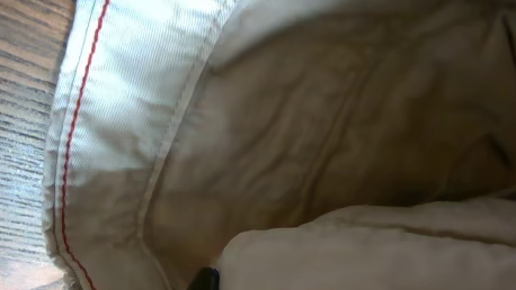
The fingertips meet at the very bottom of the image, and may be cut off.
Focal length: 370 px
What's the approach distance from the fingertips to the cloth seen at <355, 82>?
5.8 cm in the pointing direction.
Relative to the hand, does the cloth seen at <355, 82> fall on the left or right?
Hmm, right.
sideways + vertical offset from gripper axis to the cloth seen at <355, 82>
It's 4.7 cm right and 3.9 cm up in the gripper's frame.
